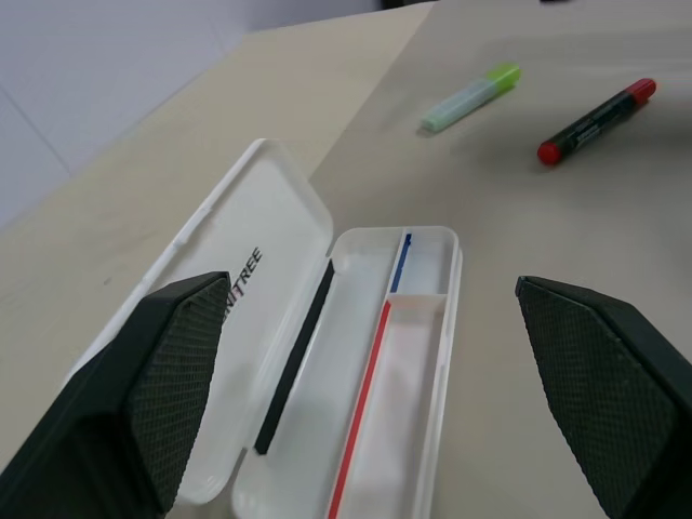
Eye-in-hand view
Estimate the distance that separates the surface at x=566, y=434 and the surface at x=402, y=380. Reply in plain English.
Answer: approx 14.0 centimetres
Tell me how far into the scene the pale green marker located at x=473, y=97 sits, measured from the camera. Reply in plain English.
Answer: Around 39.9 centimetres.
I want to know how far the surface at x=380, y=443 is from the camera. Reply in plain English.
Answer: The depth is 19.8 centimetres.
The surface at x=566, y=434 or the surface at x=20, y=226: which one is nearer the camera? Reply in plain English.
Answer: the surface at x=566, y=434
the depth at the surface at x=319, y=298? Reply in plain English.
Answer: Estimated at 26.6 centimetres.
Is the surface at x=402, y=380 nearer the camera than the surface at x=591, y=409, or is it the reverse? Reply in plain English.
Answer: Pretty sure it's the surface at x=591, y=409.
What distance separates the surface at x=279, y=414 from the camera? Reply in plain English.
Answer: The surface at x=279, y=414 sits about 22.1 centimetres away.
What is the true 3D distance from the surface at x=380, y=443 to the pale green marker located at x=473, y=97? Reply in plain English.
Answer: About 32.9 centimetres apart.
